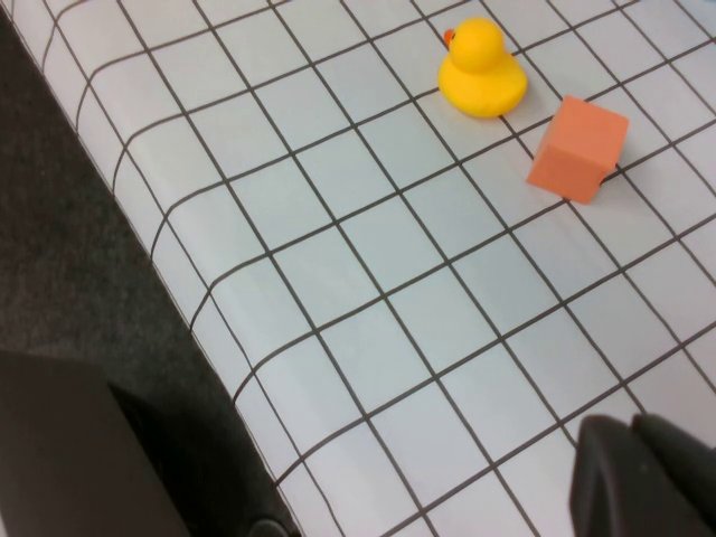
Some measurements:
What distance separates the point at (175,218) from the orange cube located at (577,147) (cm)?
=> About 21.5cm.
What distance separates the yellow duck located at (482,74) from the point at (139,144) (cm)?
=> About 19.5cm.
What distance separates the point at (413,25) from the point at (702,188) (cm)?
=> About 19.6cm.
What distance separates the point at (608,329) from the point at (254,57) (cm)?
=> About 25.1cm.
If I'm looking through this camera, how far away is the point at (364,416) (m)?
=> About 0.327m.
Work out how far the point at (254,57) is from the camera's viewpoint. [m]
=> About 0.401m.
